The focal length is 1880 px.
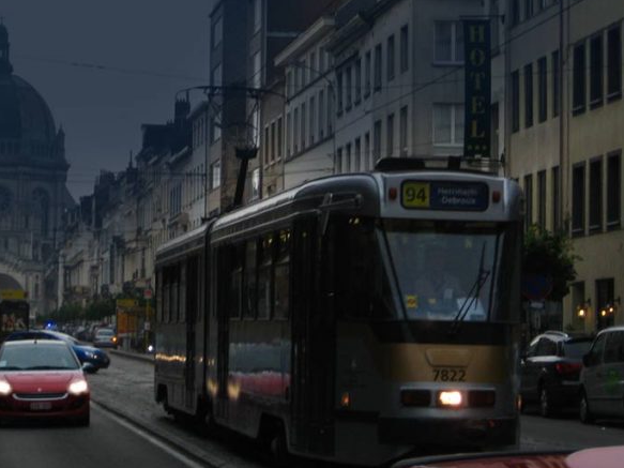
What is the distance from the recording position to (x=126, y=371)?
68332mm

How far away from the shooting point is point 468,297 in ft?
58.4

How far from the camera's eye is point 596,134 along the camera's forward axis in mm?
47553

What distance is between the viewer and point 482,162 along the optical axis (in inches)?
2278

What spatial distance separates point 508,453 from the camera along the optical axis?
15.5ft

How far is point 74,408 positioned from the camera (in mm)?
29089

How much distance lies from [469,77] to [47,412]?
28.1 meters

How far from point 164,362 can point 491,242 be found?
11.8 meters

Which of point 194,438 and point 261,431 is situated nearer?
point 261,431

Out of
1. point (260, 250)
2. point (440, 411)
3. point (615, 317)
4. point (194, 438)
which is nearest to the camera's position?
point (440, 411)

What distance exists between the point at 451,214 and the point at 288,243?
2.10m

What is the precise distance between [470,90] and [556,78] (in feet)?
14.6

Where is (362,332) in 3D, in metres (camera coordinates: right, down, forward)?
(0.47, 0.92, 17.67)

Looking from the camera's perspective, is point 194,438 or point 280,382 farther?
point 194,438

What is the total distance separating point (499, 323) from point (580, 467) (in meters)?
13.8

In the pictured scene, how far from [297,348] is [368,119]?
51.4 metres

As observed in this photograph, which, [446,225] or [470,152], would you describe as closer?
[446,225]

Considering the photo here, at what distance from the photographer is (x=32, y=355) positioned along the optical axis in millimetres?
30766

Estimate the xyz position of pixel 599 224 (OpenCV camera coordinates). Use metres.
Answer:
(7.23, -0.24, 47.70)

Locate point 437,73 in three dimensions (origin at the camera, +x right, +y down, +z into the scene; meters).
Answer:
(4.21, -5.40, 63.58)

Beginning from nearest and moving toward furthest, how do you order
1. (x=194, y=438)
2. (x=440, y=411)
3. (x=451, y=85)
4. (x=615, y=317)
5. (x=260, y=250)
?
(x=440, y=411) < (x=260, y=250) < (x=194, y=438) < (x=615, y=317) < (x=451, y=85)

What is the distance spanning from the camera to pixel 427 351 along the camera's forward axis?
57.6 feet

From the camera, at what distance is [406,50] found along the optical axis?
6507 centimetres
